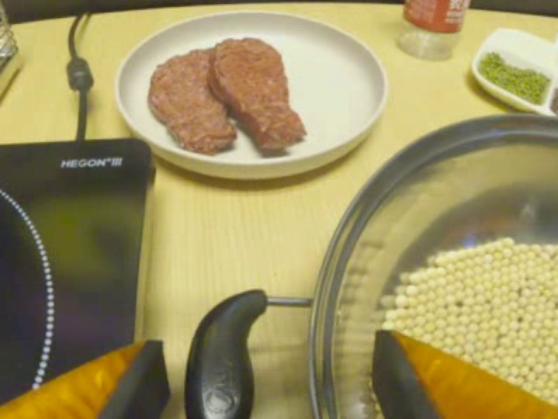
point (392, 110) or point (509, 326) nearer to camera point (509, 326)
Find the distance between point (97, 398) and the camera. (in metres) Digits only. 0.111
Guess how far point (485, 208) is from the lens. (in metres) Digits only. 0.238
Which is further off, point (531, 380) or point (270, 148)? point (270, 148)
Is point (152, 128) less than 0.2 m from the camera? No
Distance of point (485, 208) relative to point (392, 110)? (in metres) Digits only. 0.142
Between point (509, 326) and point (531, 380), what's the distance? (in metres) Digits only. 0.037
